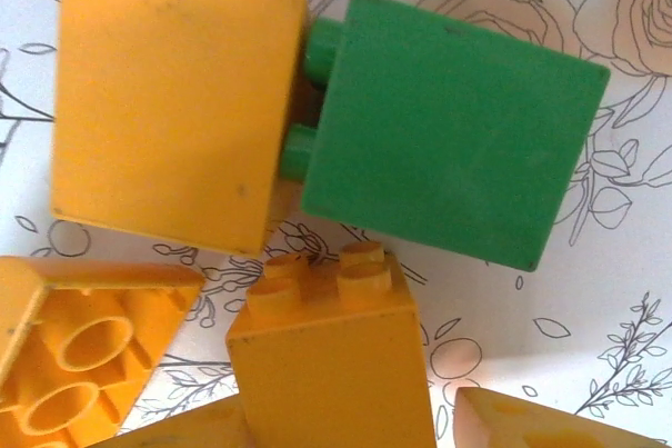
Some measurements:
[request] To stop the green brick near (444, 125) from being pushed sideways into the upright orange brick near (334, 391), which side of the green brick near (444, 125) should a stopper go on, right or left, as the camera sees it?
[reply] Left.
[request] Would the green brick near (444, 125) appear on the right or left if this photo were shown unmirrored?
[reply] Right.
